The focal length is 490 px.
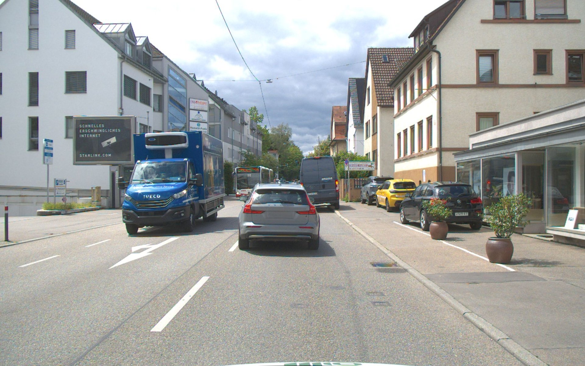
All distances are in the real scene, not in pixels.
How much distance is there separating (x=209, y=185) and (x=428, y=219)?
761cm

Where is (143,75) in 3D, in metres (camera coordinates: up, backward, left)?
(8.40, -41.46, 12.99)

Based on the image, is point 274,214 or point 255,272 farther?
point 274,214

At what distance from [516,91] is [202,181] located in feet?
52.9

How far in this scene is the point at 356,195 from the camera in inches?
1332

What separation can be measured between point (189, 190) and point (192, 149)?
7.04ft

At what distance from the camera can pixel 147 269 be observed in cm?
869

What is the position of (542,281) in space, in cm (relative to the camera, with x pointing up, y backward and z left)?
(-147, -750, -373)

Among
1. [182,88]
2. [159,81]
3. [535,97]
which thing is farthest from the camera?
[182,88]

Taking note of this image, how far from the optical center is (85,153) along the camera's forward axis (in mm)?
30161

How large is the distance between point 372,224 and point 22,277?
12.4m

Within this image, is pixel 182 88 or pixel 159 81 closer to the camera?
pixel 159 81

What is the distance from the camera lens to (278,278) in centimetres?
789

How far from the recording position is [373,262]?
979 centimetres

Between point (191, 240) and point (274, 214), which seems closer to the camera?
point (274, 214)

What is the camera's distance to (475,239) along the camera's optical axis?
41.4 feet

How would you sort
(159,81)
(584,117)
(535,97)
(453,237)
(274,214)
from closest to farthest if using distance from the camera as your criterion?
(274,214) < (584,117) < (453,237) < (535,97) < (159,81)

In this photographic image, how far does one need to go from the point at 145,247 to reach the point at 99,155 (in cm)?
2052

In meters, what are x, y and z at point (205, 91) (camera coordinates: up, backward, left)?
(8.39, -48.95, 9.17)

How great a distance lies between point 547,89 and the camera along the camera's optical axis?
2348 centimetres

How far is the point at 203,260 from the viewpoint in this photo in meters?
9.65

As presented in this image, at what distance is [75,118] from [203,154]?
1685cm

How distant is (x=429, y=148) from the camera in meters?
25.2
